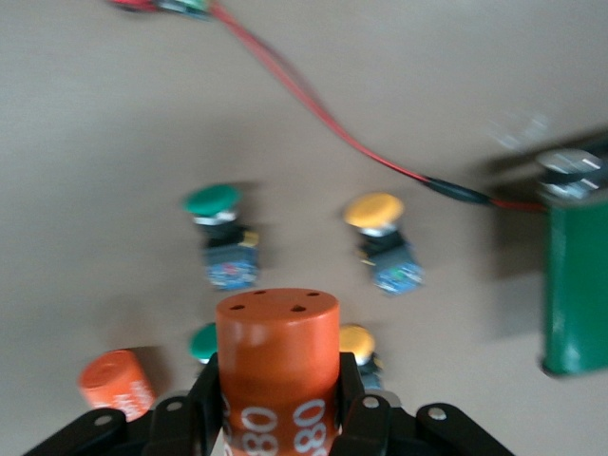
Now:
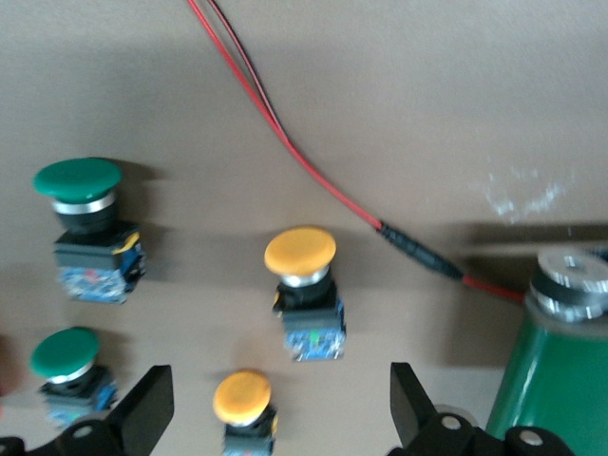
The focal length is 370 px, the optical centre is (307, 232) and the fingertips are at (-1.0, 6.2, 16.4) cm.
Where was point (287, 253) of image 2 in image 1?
[365, 213]
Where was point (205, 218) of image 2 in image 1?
[298, 208]
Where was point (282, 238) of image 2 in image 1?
[357, 205]
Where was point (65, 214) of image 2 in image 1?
[209, 225]
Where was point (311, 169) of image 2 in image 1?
[365, 151]
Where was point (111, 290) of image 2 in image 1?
[246, 276]
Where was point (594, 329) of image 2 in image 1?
[598, 196]
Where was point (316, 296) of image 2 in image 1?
[392, 240]
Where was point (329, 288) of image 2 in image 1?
[398, 234]
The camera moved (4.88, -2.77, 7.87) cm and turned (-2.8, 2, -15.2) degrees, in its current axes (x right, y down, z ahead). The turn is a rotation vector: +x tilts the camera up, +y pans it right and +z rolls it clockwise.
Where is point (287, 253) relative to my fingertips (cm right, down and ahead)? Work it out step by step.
In image 1: (365, 213)
Lens distortion: small
Corrected for the turn = (365, 213) rotated by (2.8, -2, 15.2) degrees = (357, 209)
Disparity in x = 357 − 287 = 70 px
Pixels from centre = 357 − 307 = 50 px
Depth = (focal length × move right − pixels from centre × move ahead) ÷ disparity = (370 × 4.88 − 50 × 7.87) ÷ 70 = (1805.6 − 393.5) ÷ 70 = 1412.1 ÷ 70 = 20.2 cm
Right of the camera = (x − centre x) × depth ÷ focal length = (287 − 307) × 20.2 ÷ 370 = -1.1 cm
Down from the camera = (y − centre y) × depth ÷ focal length = (253 − 232) × 20.2 ÷ 370 = 1.1 cm
Offset = (right, down, depth) − fingertips = (-1.1, 1.1, 20.2) − (-1.0, 6.2, 16.4) = (-0.1, -5.1, 3.8) cm
Between the fingers? no
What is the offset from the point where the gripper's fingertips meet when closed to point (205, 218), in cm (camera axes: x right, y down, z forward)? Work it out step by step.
In image 1: (298, 208)
Lens distortion: small
Corrected for the turn = (298, 208) rotated by (2.8, -2, 15.2) degrees = (294, 187)
Disparity in x = 294 − 205 = 89 px
Pixels from centre = 294 − 307 = -13 px
Depth = (focal length × move right − pixels from centre × move ahead) ÷ disparity = (370 × 4.88 − (-13) × 7.87) ÷ 89 = (1805.6 − (-102.31)) ÷ 89 = 1907.91 ÷ 89 = 21.4 cm
Right of the camera = (x − centre x) × depth ÷ focal length = (205 − 307) × 21.4 ÷ 370 = -5.9 cm
Down from the camera = (y − centre y) × depth ÷ focal length = (218 − 232) × 21.4 ÷ 370 = -0.8 cm
Offset = (right, down, depth) − fingertips = (-5.9, -0.8, 21.4) − (-1.0, 6.2, 16.4) = (-4.9, -7.0, 5.0) cm
Between the fingers? no
